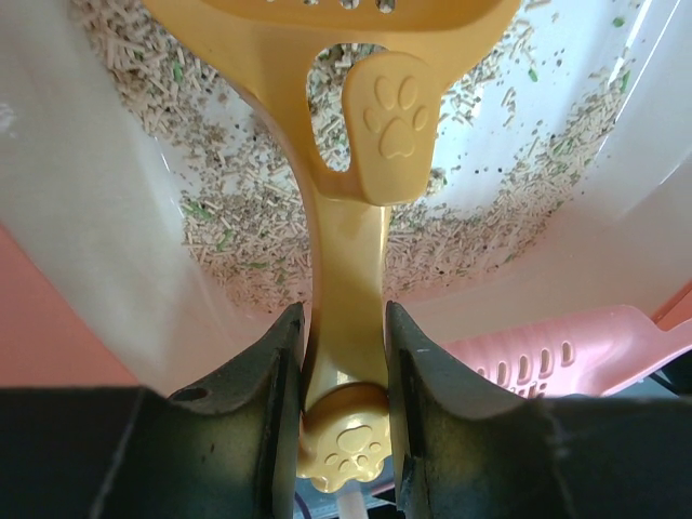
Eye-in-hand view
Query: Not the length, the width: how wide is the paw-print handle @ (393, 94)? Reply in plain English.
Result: It measures about 2.0 cm.
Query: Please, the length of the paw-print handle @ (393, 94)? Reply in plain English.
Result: About 3.1 cm, I think.
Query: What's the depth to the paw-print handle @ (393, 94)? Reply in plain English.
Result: It's about 8.6 cm away.
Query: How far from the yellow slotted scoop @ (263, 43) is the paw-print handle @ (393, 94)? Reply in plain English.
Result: It's about 2.9 cm.
